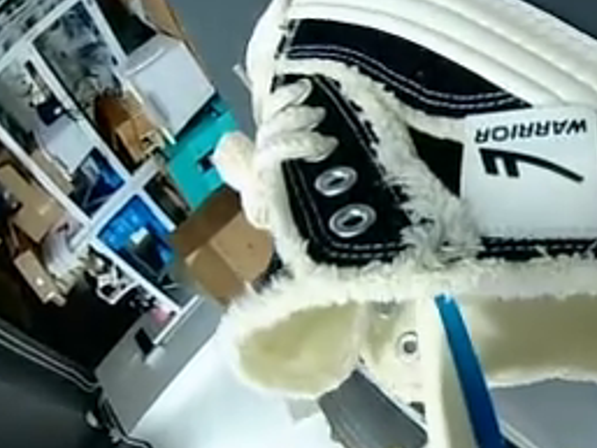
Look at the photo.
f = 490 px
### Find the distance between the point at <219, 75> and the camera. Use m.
Approx. 0.523 m.

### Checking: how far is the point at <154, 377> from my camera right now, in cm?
Approx. 329.4 cm.

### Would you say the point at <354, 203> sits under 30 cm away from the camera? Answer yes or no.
Yes.

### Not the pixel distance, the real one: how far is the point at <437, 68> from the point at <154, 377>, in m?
Approx. 3.526 m.

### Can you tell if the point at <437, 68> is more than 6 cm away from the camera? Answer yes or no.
Yes.

